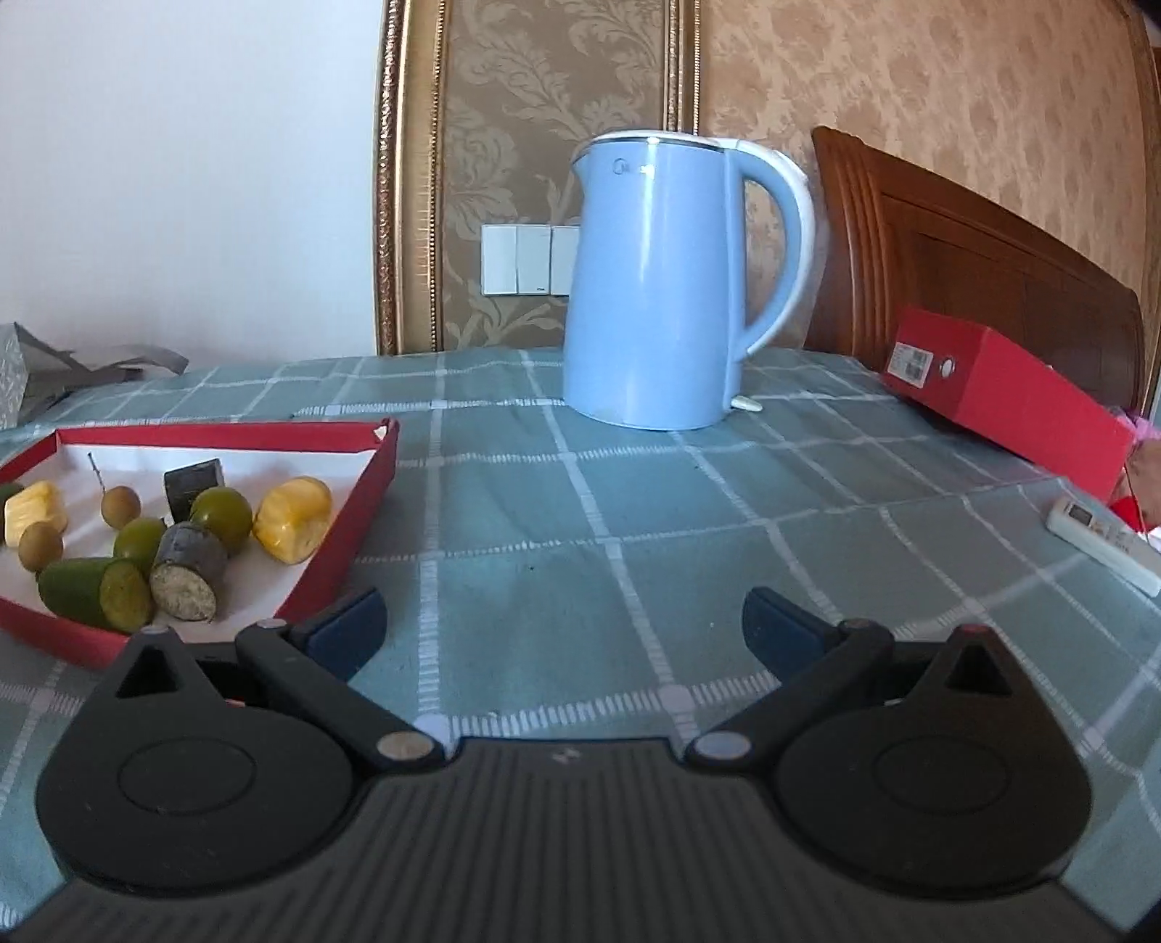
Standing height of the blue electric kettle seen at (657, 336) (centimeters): 21.5
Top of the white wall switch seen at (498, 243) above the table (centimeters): 13.0
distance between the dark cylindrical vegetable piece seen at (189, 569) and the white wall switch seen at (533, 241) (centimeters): 56.7
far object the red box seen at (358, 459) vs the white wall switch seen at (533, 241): white wall switch
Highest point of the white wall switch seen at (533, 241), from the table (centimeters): 13.1
